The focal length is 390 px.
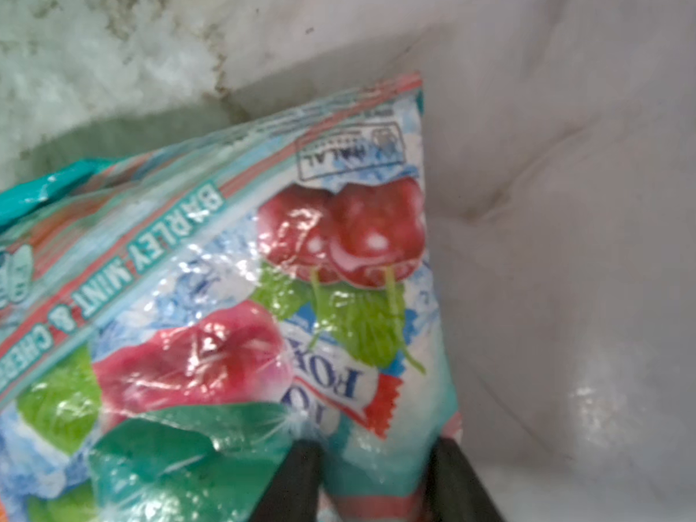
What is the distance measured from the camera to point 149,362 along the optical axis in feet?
0.293

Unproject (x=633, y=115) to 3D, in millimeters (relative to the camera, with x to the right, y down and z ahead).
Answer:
(60, -29, 76)

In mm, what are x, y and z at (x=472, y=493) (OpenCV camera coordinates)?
(24, 41, 74)

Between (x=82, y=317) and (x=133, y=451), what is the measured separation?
3.0 centimetres

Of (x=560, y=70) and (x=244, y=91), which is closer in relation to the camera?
(x=560, y=70)

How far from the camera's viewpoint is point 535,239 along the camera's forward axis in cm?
8.7

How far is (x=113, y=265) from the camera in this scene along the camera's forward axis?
8.8cm

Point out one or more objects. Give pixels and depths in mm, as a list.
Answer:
- teal bag (202, 324): 86 mm

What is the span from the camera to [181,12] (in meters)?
0.104

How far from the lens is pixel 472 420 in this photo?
0.099 metres

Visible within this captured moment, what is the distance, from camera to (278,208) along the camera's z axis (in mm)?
78

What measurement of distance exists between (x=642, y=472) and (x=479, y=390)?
4.0cm

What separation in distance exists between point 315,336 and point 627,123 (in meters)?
0.078

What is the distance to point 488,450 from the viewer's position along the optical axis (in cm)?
10.0

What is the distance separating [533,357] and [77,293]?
0.345 feet

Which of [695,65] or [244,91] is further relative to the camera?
[244,91]

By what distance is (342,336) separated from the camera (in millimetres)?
80
